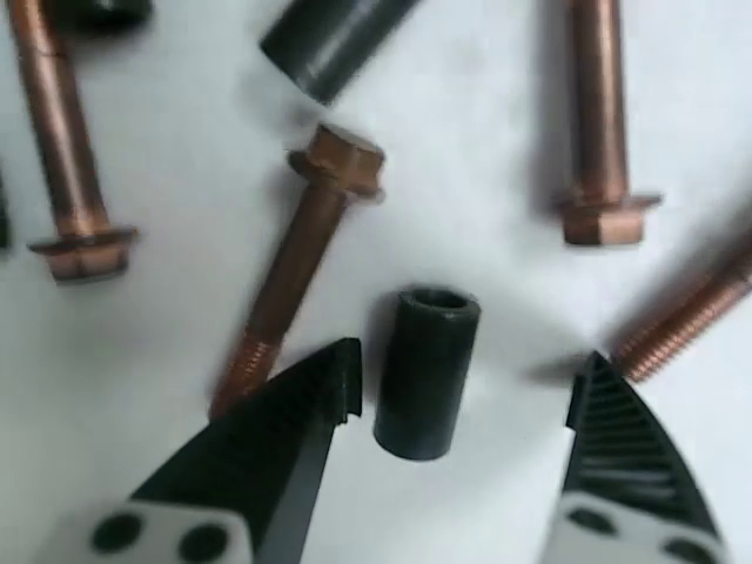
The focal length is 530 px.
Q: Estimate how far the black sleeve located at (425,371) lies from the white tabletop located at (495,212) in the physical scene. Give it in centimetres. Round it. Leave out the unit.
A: 4
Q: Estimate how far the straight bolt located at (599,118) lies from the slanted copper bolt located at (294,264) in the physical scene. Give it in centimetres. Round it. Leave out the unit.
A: 6
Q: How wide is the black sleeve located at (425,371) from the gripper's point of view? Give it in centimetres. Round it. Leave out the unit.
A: 2
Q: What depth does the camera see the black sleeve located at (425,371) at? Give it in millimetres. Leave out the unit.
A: 107
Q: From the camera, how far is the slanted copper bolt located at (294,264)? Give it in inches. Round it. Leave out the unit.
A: 4
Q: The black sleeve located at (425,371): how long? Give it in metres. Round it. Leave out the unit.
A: 0.04
